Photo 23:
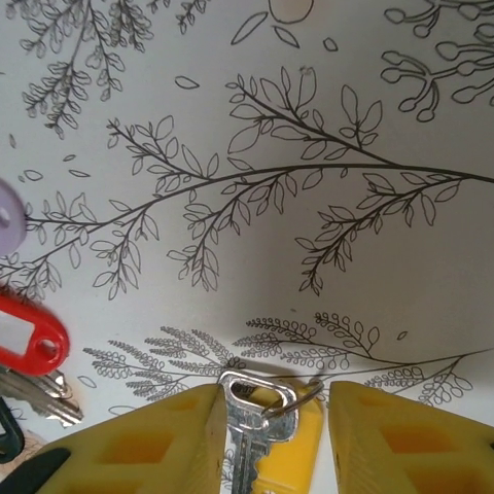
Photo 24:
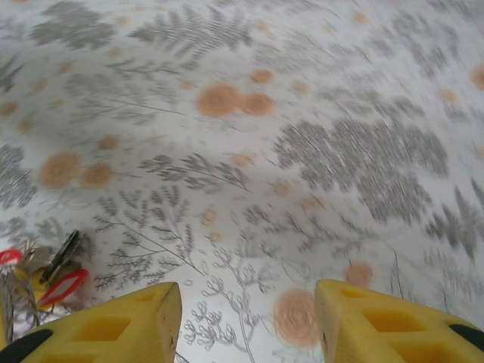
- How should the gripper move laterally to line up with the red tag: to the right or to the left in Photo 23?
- left
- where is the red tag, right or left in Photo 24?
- left
